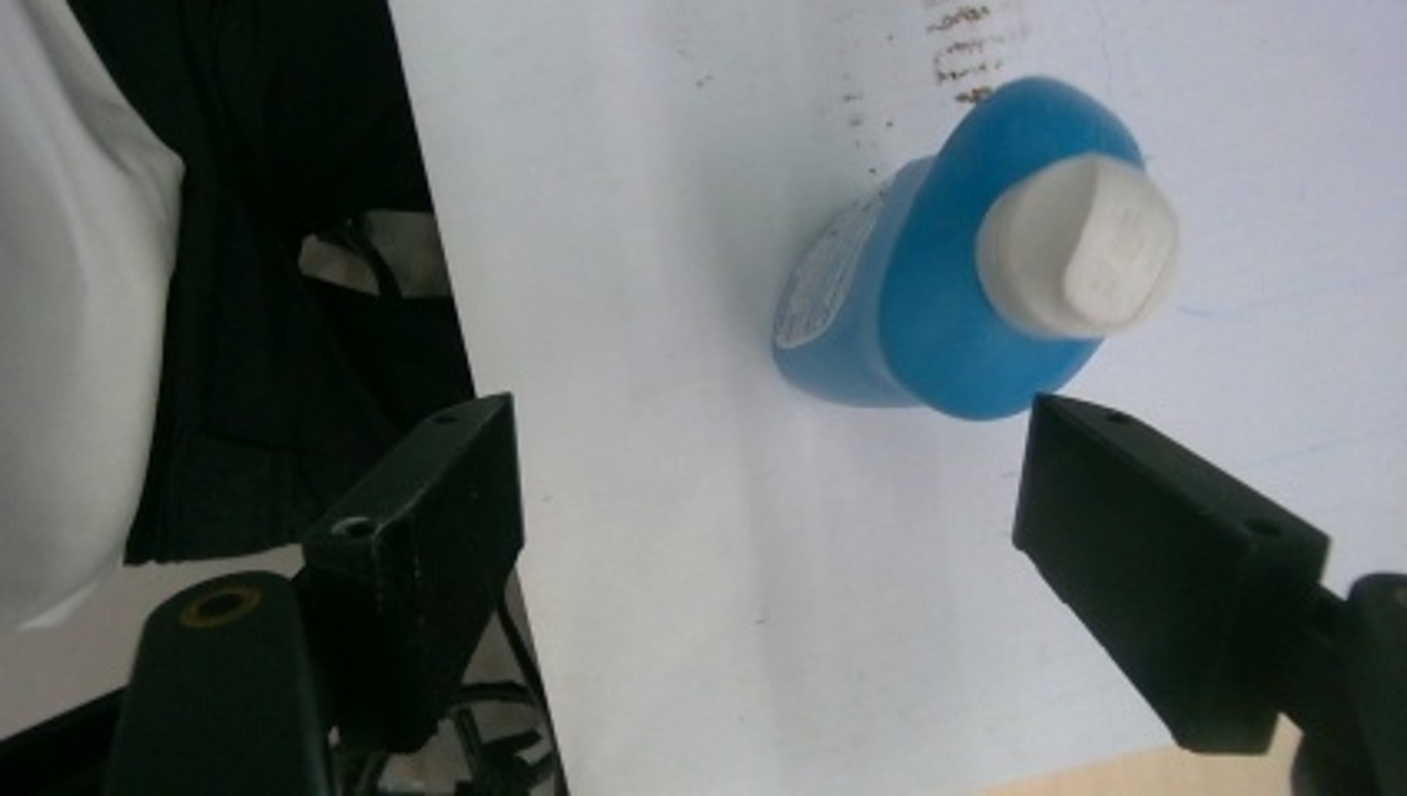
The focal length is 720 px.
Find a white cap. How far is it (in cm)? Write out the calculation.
Pixel: (1076, 240)
Endpoints: (1076, 157), (1076, 336)
Apparent size = 336 − 157 = 179 px
Physical size ≈ 3.1 cm
Distance = focal length × physical size / apparent size = 720 × 3.1 / 179 = 12.5 cm
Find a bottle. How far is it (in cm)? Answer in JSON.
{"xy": [963, 286], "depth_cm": 14.7}
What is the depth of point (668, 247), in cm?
30.8
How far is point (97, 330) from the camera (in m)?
0.363
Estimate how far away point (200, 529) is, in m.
0.410
